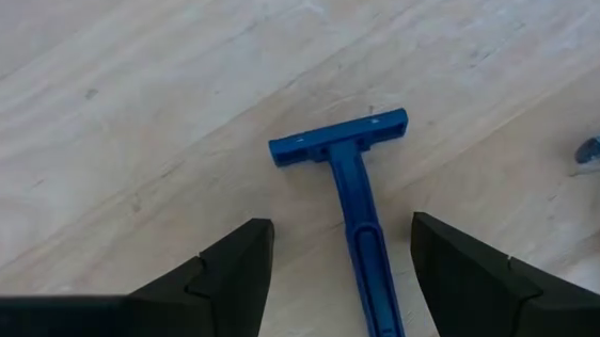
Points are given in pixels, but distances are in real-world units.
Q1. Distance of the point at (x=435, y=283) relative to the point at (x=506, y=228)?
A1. 3.2 cm

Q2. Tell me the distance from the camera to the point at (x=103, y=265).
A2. 9.9 cm

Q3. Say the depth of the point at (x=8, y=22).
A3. 9.2 cm

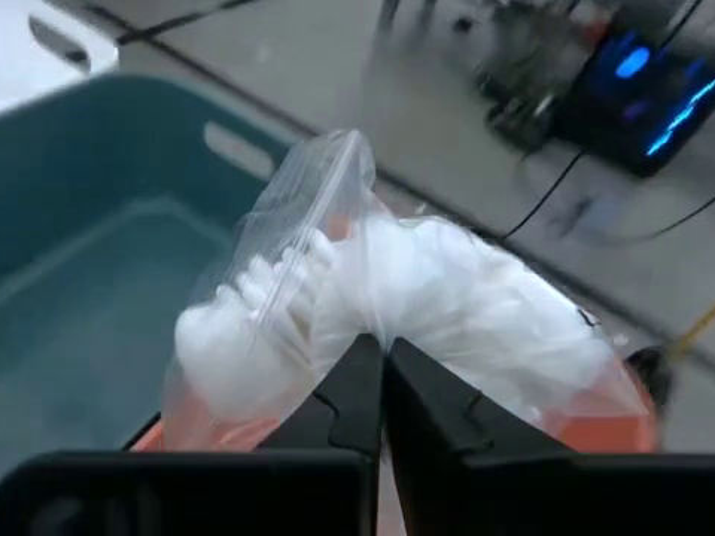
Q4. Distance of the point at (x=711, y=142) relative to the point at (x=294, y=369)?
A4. 288.8 cm

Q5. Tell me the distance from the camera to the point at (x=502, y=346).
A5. 11.5 cm

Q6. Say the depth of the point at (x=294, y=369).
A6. 11.7 cm

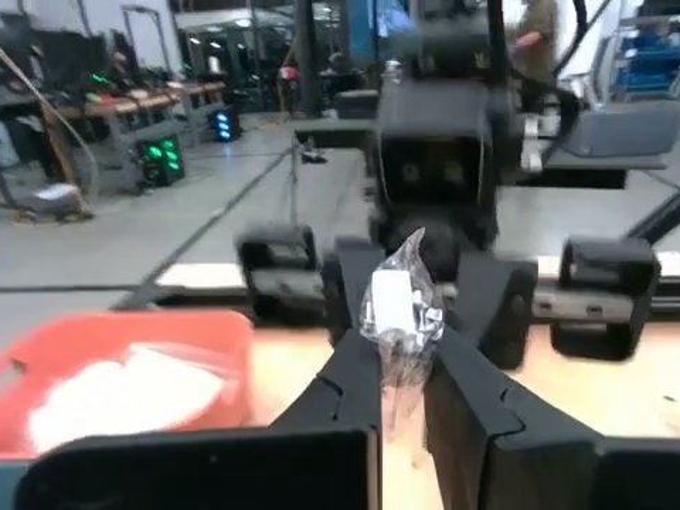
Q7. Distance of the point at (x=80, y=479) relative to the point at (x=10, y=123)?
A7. 485.6 cm

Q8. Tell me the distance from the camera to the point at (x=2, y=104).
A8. 378.8 cm

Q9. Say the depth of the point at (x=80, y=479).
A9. 3.7 cm

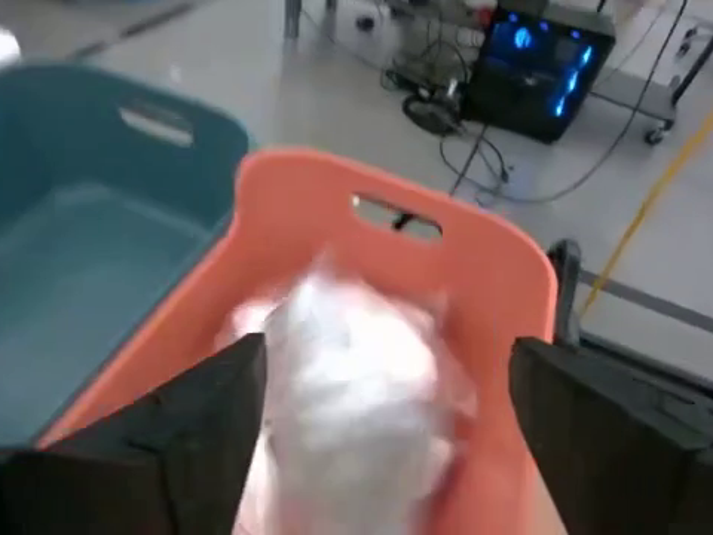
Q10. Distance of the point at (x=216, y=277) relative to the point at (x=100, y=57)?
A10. 235.1 cm

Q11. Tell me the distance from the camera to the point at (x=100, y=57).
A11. 208.6 cm

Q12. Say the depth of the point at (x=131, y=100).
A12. 25.3 cm

